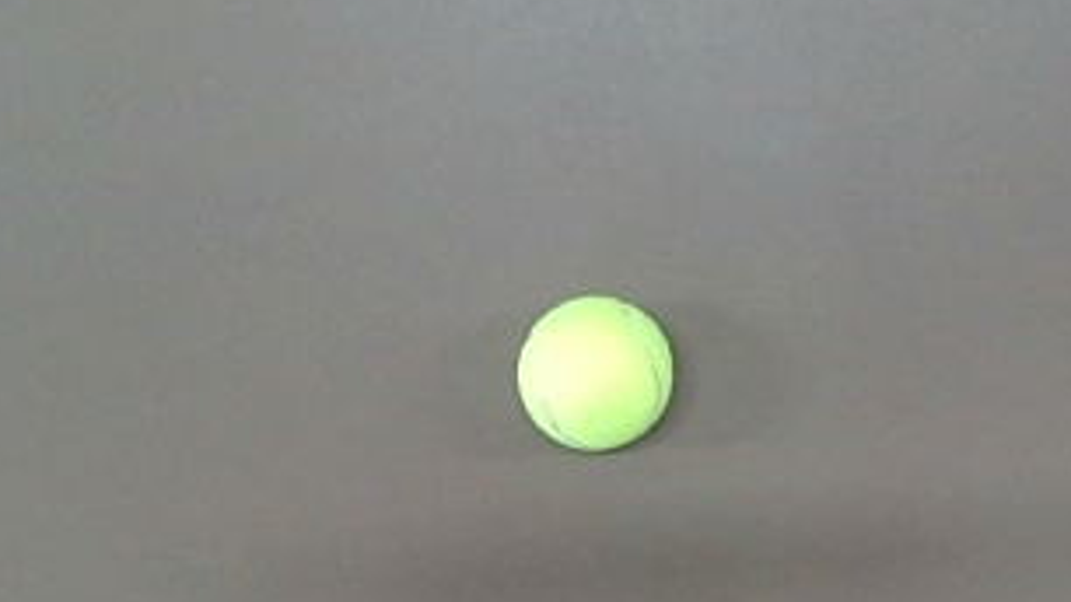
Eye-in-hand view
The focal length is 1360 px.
how wide would u say the small fuzzy yellow-green tennis ball seen at x=593, y=358 is
Use a full sentence.
Edge to edge, the small fuzzy yellow-green tennis ball seen at x=593, y=358 spans 6.4 cm.
How far away from the viewer does the small fuzzy yellow-green tennis ball seen at x=593, y=358 sit? Use a full sentence.
The estimated depth of the small fuzzy yellow-green tennis ball seen at x=593, y=358 from the camera is 56.9 cm.
